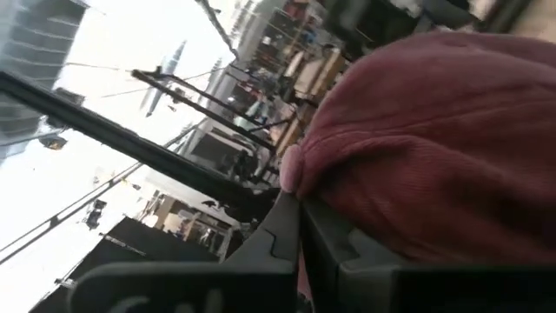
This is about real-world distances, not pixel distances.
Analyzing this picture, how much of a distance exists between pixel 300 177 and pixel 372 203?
0.03m

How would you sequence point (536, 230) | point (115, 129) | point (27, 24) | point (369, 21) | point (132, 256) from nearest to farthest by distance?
point (536, 230) → point (369, 21) → point (115, 129) → point (27, 24) → point (132, 256)

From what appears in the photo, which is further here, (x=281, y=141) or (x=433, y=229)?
(x=281, y=141)

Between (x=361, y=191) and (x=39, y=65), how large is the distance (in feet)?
8.75

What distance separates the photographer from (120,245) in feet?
8.00

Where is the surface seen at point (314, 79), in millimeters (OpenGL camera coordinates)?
(252, 502, -1818)

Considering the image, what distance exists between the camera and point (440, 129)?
3.87 inches

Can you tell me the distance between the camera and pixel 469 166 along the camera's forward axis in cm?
9.0

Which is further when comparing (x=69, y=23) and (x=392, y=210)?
(x=69, y=23)

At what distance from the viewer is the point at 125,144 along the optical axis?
0.47m

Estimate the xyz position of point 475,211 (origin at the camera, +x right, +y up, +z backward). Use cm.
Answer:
(6.5, -1.8, -9.0)

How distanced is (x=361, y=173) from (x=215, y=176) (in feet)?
1.44

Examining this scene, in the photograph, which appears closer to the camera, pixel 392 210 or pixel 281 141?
pixel 392 210

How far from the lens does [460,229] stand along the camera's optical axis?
0.09 m

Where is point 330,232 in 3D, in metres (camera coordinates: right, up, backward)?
(0.014, -0.019, -0.070)

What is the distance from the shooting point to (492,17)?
1.608 feet

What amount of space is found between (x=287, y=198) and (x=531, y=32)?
555mm

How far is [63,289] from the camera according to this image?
6.129ft

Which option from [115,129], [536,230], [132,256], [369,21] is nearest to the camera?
[536,230]

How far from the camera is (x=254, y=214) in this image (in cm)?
53.0

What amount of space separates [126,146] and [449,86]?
481 mm

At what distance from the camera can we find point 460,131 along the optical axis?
9.7 centimetres

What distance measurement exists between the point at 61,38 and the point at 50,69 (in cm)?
25.0
